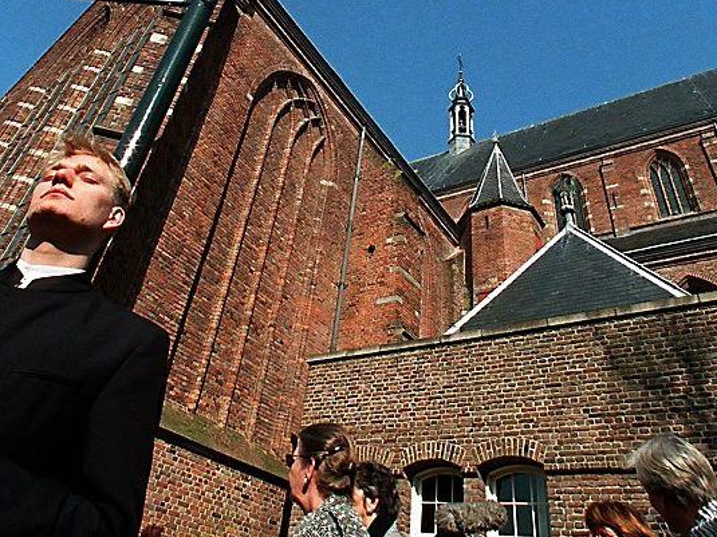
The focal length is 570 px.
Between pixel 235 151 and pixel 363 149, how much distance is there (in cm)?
571

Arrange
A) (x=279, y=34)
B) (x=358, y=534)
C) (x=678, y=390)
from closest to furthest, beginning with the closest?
(x=358, y=534), (x=678, y=390), (x=279, y=34)

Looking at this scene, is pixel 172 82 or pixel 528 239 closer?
pixel 172 82

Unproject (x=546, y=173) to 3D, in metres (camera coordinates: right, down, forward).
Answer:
(8.12, -4.13, 23.73)

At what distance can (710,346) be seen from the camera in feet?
24.0

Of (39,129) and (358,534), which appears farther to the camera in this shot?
(39,129)

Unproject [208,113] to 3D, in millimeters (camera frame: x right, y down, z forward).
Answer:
(-2741, -2883, 10351)

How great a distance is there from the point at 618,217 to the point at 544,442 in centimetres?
1538

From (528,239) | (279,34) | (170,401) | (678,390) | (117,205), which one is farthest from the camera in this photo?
(528,239)

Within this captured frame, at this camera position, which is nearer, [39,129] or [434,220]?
[39,129]

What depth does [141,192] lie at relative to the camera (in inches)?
320

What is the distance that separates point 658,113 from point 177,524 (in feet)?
77.4

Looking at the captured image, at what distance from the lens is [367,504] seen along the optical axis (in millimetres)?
3144

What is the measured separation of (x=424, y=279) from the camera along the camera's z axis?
1651 cm

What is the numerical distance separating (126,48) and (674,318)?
10.7 meters

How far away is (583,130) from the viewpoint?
25.4m

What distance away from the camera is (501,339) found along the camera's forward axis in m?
8.82

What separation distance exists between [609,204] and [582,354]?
49.3 ft

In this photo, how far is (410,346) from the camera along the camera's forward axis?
380 inches

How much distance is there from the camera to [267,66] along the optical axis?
12.3 metres

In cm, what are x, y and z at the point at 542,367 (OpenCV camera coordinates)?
(271, 143, 833)

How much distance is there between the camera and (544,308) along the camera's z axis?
402 inches

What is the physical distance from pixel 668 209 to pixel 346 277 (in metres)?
13.5
